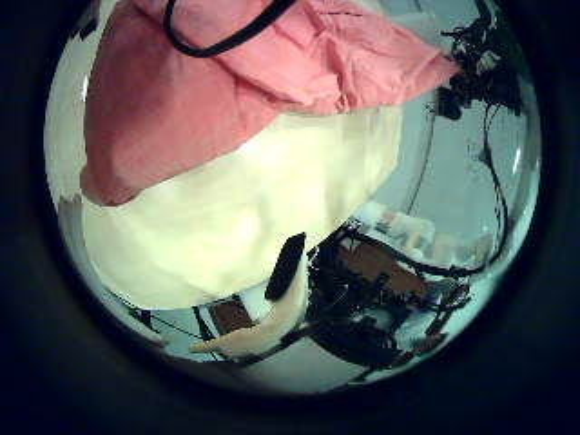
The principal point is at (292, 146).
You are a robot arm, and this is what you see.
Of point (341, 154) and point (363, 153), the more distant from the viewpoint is point (363, 153).
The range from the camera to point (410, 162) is 89.6 centimetres.
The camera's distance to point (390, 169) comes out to 56.4 centimetres.
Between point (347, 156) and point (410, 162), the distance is 104.6 centimetres.
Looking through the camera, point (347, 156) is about 29.4 centimetres away.
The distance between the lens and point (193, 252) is 13.4 centimetres.
